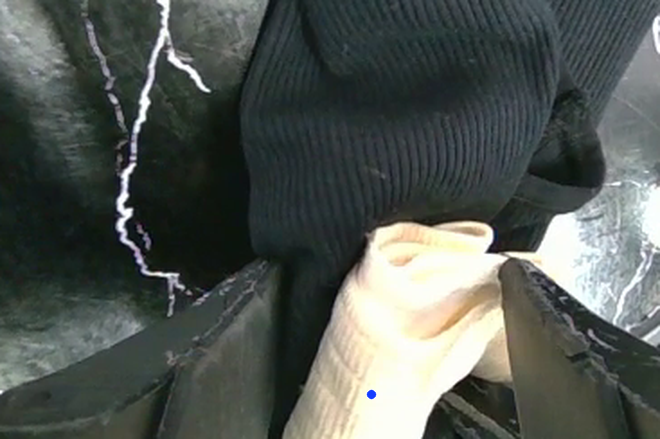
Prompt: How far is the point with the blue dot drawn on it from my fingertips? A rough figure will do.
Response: About 3 centimeters.

